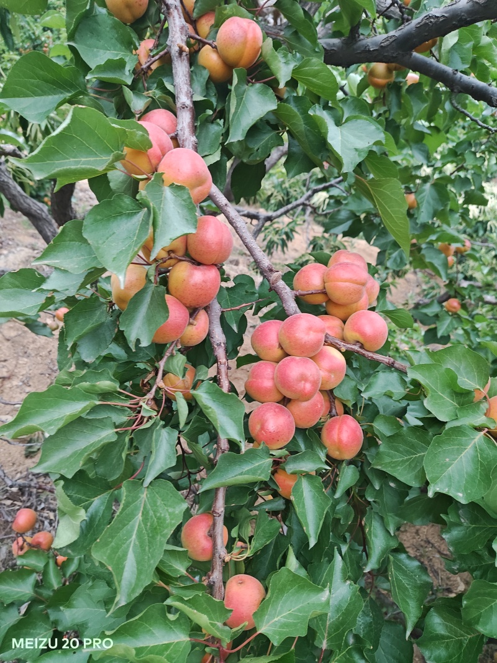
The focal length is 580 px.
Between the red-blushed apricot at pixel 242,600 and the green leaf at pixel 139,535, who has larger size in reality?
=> the green leaf
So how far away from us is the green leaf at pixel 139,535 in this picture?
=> 16.7 inches
